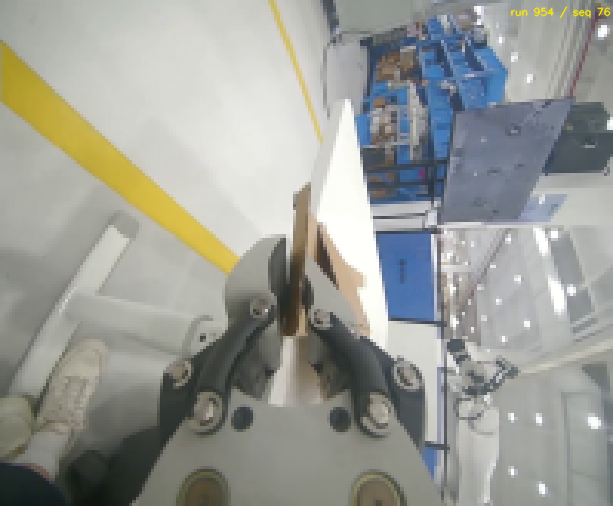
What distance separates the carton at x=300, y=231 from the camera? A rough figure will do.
13 cm or so.
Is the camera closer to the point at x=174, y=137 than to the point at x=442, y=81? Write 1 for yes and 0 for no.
1
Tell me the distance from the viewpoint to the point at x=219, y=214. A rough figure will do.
Around 93 cm.
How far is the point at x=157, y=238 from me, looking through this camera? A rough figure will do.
Close to 70 cm.
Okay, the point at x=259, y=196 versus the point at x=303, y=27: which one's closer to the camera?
Looks like the point at x=259, y=196.
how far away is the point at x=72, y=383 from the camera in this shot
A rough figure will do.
44 cm, roughly.
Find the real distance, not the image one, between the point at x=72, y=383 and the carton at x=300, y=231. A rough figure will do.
Around 62 cm.
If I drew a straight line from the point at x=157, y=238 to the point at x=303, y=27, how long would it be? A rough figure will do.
roughly 204 cm
